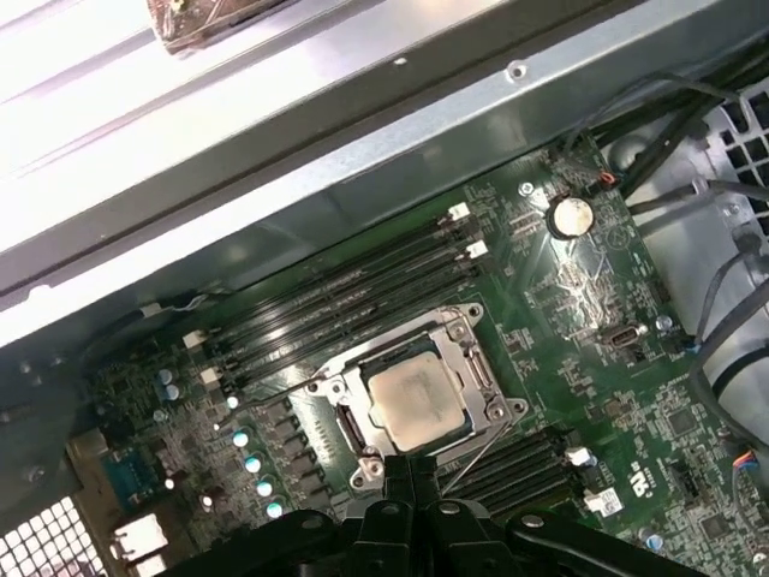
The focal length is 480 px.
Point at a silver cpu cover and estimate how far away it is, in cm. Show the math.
Position in the image: (415, 390)
Endpoints: (343, 431), (487, 364)
Size in pixels = sqrt((487 - 343)^2 + (431 - 364)^2) = 159 px
Actual size: about 8.3 cm
Depth = focal length * actual size / size in pixels = 480 * 8.3 / 159 = 25.1 cm
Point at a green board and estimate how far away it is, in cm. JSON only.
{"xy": [554, 295], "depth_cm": 25.0}
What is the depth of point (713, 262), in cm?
26.1
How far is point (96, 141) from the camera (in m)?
0.281
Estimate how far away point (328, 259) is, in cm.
25.1
